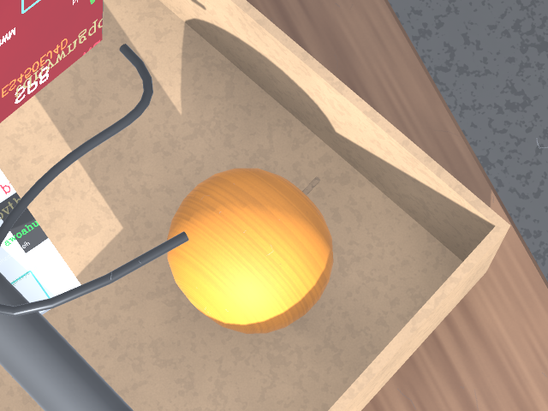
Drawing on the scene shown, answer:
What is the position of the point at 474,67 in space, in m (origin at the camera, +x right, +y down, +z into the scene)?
(0.195, -0.134, 1.763)

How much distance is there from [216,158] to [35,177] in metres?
0.079

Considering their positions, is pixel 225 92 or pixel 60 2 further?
pixel 225 92

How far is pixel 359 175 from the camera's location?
79.2 cm

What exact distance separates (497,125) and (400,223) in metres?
0.977

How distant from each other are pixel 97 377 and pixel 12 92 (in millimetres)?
117

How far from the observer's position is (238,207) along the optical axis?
2.353 feet

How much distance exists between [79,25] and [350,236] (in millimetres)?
151

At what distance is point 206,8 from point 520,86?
40.31 inches

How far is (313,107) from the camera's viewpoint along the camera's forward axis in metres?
0.767

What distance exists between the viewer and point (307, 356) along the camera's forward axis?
30.30 inches

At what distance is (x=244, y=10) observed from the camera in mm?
736

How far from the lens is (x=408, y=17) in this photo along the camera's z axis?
1776 mm

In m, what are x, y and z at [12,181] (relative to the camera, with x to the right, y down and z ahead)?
(-0.114, -0.011, 0.789)

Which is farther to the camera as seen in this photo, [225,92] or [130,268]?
[225,92]

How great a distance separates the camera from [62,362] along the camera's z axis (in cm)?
70.2

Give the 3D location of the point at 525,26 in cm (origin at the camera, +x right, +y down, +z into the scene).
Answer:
(24.6, -17.5, 177.6)

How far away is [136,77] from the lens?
0.803 metres

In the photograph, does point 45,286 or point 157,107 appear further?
point 157,107

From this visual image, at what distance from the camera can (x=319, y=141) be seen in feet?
2.613

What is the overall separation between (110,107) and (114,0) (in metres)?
0.051
